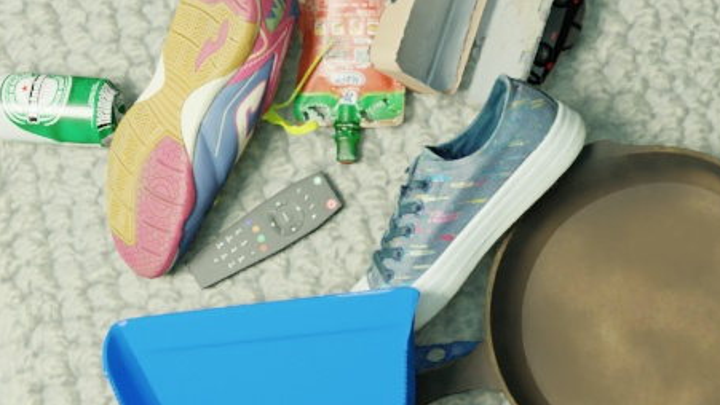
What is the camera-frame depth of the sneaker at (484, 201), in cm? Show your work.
Edges: (539, 89), (359, 292)
Real size across the line of sight ≈ 19.3 cm
Size in pixels = √((539 − 359)² + (292 − 89)²) = 271 px
Focal length ≈ 1460 px
Depth = focal length × real size ÷ size in pixels = 1460 × 19.3 ÷ 271 = 104.0 cm
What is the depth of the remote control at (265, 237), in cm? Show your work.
Edges: (194, 278), (335, 186)
Real size across the line of sight ≈ 12.6 cm
Size in pixels = √((335 − 194)² + (278 − 186)²) = 168 px
Depth = focal length × real size ÷ size in pixels = 1460 × 12.6 ÷ 168 = 109.5 cm
